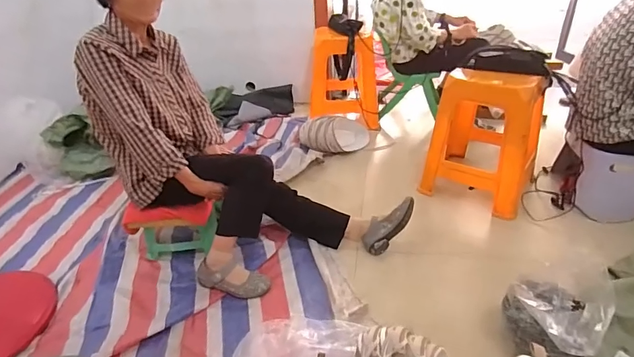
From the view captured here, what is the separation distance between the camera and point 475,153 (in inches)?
75.39

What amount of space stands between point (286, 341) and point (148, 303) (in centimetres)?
49.6

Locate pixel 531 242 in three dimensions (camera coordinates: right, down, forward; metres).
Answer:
(0.786, 0.233, 1.504)

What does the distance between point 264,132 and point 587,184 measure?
1.521m

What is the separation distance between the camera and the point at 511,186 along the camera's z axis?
1502mm

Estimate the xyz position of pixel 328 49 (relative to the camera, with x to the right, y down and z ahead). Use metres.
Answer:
(0.061, -0.672, 2.153)

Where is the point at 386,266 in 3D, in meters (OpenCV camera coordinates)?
(0.239, 0.300, 1.410)

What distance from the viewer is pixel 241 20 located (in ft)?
8.341

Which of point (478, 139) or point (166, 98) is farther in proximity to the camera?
point (478, 139)

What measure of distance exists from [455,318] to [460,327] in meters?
0.036

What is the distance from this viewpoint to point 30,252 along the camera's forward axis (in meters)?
1.583

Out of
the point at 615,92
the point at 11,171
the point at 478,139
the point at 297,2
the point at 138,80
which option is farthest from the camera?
the point at 297,2

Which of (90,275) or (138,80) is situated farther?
(90,275)

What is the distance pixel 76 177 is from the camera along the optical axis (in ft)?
6.762

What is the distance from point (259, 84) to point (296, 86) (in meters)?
0.257

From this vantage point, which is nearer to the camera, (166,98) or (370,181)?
(166,98)

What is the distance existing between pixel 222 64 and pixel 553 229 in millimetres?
2104

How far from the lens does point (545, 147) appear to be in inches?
75.58

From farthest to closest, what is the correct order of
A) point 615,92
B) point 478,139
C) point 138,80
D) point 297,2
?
point 297,2 → point 478,139 → point 615,92 → point 138,80

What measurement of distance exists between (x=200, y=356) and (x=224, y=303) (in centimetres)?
17.9

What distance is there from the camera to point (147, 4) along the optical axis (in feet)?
3.834

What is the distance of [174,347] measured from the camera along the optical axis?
1119 millimetres

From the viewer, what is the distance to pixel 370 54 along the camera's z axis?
7.149ft
